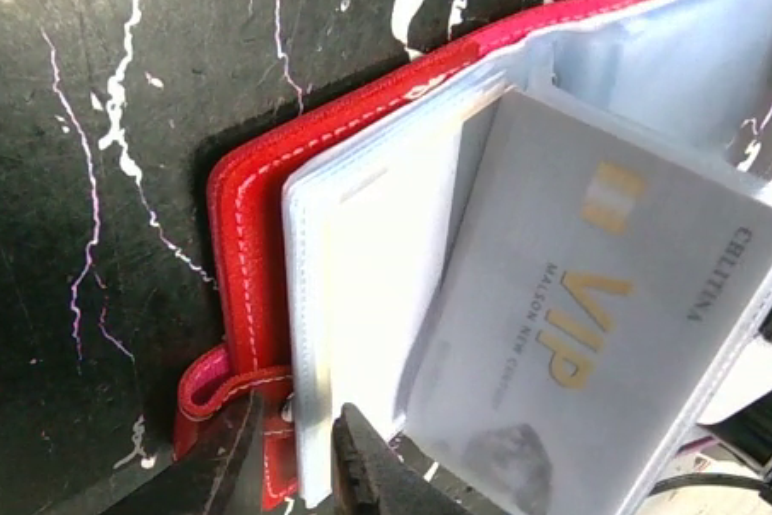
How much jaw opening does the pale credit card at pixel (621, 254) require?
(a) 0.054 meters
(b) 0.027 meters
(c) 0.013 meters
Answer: a
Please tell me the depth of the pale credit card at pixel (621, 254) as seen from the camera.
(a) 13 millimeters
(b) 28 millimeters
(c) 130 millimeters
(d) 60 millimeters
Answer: c
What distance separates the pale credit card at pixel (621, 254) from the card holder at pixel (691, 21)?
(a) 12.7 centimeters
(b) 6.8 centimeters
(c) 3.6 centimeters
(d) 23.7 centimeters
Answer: b
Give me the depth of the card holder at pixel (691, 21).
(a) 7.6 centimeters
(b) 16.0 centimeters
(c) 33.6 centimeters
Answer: b
